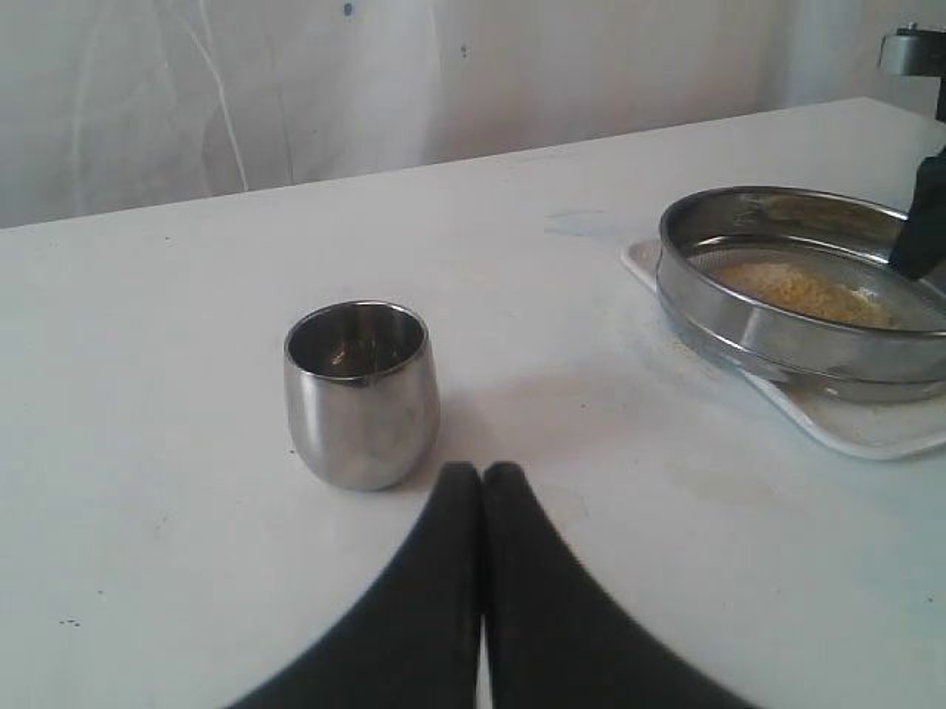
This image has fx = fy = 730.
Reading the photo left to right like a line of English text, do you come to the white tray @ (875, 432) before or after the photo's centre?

after

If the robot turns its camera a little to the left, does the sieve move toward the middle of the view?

no

